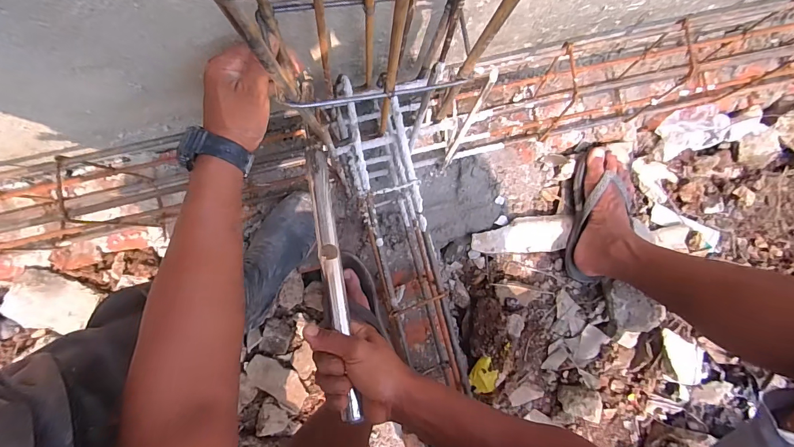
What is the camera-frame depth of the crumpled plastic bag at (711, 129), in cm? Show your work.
Opposite edges: (660, 139), (762, 109)
True size across the line of sight ≈ 20.8 cm
Apparent size = √((762 - 660)² + (139 - 109)²) = 106 px
Focal length ≈ 370 px
Distance = focal length × true size / apparent size = 370 × 20.8 / 106 = 72.6 cm
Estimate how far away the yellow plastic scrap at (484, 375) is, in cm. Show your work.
Opposite edges: (484, 356), (484, 394)
True size across the line of sight ≈ 7.6 cm
Apparent size = 394 - 356 = 38 px
Distance = focal length × true size / apparent size = 370 × 7.6 / 38 = 74.0 cm
